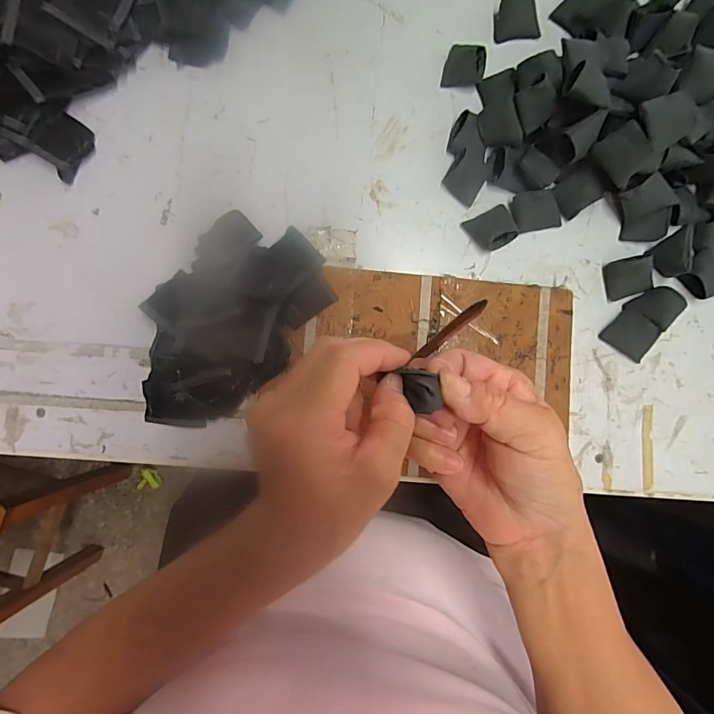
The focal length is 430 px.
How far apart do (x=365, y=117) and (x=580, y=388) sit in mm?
326

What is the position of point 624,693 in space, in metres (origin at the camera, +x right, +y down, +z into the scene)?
(0.138, 0.173, 0.222)

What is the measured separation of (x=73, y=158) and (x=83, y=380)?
0.662 ft

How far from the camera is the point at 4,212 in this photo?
1.263 feet

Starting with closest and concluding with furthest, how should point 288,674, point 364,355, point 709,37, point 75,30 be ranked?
point 364,355, point 288,674, point 75,30, point 709,37

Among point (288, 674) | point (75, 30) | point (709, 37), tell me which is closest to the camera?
point (288, 674)

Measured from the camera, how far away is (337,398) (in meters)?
0.174

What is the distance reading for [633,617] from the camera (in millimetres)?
720

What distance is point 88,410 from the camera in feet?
1.227

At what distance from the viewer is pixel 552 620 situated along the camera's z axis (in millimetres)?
227

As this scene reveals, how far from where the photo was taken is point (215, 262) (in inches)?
14.52

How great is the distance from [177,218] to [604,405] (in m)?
0.429

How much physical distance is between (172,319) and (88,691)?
242 millimetres

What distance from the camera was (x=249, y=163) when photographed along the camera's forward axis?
0.400 metres

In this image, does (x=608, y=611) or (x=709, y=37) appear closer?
(x=608, y=611)

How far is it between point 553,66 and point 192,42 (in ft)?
1.083

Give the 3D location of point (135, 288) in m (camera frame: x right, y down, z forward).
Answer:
(-0.197, -0.061, 0.379)

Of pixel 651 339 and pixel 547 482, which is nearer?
pixel 547 482

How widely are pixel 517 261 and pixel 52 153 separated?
1.423ft

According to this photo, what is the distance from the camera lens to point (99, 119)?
1.308 feet

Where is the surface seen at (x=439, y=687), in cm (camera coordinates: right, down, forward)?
(4.3, 17.3, 22.6)

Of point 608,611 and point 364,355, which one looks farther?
point 608,611

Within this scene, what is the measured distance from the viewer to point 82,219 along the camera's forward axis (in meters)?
0.390
